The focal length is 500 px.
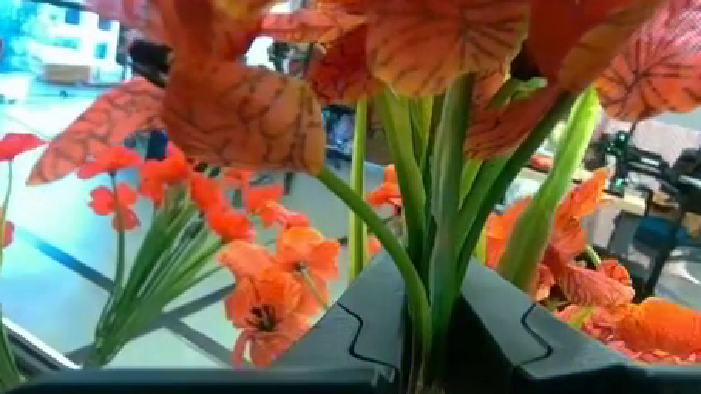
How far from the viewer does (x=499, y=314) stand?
0.234 feet

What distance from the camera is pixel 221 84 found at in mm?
71

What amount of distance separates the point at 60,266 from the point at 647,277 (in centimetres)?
266.6

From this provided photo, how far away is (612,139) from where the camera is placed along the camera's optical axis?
2.91 meters

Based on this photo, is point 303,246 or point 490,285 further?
point 303,246

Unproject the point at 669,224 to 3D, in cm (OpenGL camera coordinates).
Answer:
(179.8, -15.6, -270.7)

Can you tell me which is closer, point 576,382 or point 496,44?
point 576,382

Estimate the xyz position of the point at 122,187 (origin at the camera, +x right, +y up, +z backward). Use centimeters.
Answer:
(-15.2, 0.7, -34.5)

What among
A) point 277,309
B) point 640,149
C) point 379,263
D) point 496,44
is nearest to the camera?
point 496,44

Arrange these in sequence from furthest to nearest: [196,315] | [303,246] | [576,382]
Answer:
[196,315], [303,246], [576,382]

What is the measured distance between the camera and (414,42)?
68mm

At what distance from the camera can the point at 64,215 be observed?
278.2cm

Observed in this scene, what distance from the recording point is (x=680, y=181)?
2.63 m

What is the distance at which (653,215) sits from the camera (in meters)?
2.70

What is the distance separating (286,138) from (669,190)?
125.93 inches

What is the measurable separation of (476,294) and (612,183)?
9.895 feet

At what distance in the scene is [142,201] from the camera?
0.34 metres

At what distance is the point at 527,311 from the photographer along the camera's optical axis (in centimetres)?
7.2

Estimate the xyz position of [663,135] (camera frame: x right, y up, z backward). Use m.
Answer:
(2.253, 0.445, -3.443)

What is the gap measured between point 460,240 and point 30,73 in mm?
5491

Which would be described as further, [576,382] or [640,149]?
[640,149]

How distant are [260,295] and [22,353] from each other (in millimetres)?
477

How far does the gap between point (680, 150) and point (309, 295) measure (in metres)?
4.01
